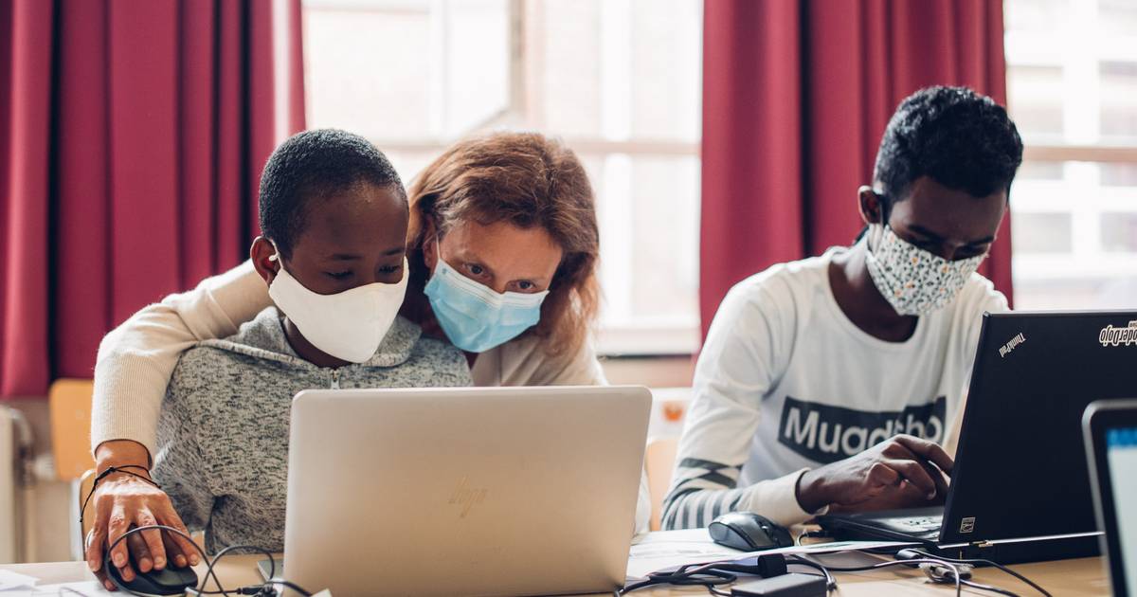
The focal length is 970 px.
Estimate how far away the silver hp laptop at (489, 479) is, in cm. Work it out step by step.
Edges: (286, 497), (639, 495)
True size ≈ 32.8 cm
Apparent size = √((639 − 286)² + (497 − 495)²) = 353 px
Distance = focal length × true size ÷ apparent size = 970 × 32.8 ÷ 353 = 90.1 cm
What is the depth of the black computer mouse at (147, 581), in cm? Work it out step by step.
Edges: (109, 577), (198, 582)
True size ≈ 8.8 cm
Apparent size = √((198 − 109)² + (582 − 577)²) = 89 px
Distance = focal length × true size ÷ apparent size = 970 × 8.8 ÷ 89 = 95.9 cm
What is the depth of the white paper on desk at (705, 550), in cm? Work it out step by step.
Edges: (626, 579), (905, 543)
True size ≈ 34.5 cm
Apparent size = √((905 − 626)² + (579 − 543)²) = 281 px
Distance = focal length × true size ÷ apparent size = 970 × 34.5 ÷ 281 = 119.1 cm
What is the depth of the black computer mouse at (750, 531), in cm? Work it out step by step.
Edges: (707, 531), (790, 531)
True size ≈ 10.3 cm
Apparent size = 790 − 707 = 83 px
Distance = focal length × true size ÷ apparent size = 970 × 10.3 ÷ 83 = 120.4 cm
